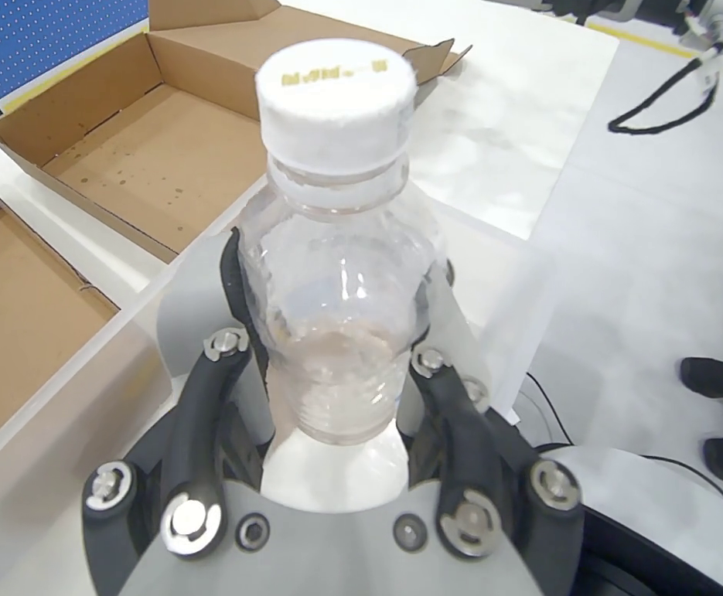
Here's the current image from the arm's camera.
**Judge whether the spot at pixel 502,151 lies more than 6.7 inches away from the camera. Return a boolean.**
true

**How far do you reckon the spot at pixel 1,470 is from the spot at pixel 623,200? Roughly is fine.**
68 inches

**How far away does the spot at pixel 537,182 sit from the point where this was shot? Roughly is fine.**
15 inches

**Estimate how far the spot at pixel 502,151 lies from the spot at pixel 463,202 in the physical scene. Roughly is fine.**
4 inches

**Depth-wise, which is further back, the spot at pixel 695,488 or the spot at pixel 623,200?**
the spot at pixel 623,200

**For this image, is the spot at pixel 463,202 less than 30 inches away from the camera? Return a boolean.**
true

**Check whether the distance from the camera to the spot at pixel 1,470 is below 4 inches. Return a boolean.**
false

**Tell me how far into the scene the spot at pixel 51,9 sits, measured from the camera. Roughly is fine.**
60 inches

